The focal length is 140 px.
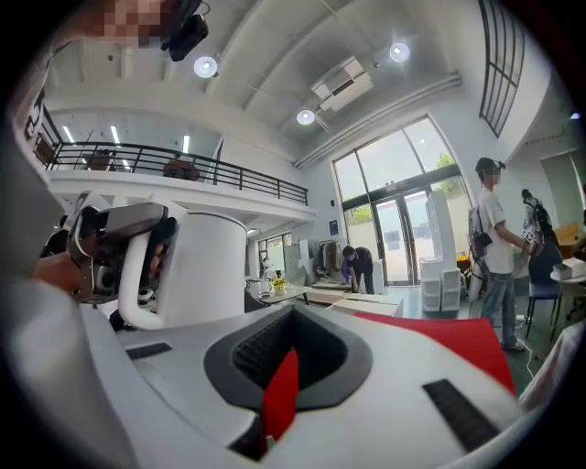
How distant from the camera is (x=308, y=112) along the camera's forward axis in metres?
2.853

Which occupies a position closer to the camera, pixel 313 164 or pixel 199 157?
pixel 199 157

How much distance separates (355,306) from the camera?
5.920 feet

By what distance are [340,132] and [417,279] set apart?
433.9 cm

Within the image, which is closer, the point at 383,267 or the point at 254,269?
the point at 383,267

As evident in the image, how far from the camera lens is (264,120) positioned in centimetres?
356.1

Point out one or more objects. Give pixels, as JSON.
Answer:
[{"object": "kettle", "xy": [197, 266]}]

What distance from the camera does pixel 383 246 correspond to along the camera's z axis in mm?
3130

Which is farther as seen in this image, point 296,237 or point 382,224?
point 296,237

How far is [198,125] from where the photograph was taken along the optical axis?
2888 mm

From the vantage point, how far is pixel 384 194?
3113mm

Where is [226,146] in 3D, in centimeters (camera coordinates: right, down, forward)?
(-179.1, -235.2, 319.6)

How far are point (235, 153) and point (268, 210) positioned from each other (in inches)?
73.08

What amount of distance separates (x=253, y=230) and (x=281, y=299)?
13.207ft

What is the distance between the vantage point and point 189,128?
115.22 inches

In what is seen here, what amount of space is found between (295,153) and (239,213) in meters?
2.831

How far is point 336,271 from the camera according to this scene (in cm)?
343.0

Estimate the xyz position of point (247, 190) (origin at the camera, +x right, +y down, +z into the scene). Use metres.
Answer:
(-1.123, -1.064, 3.298)
